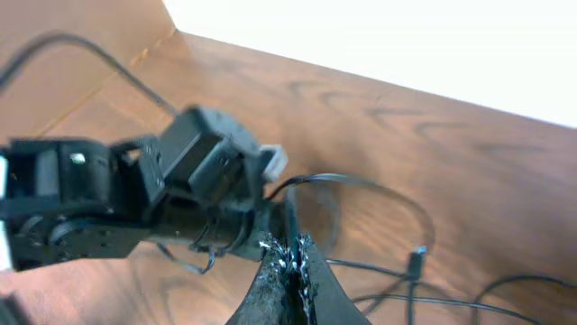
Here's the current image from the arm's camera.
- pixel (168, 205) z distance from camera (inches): 8
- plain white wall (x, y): (406, 36)
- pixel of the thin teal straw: Thin teal straw not visible
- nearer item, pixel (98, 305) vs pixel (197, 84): pixel (98, 305)
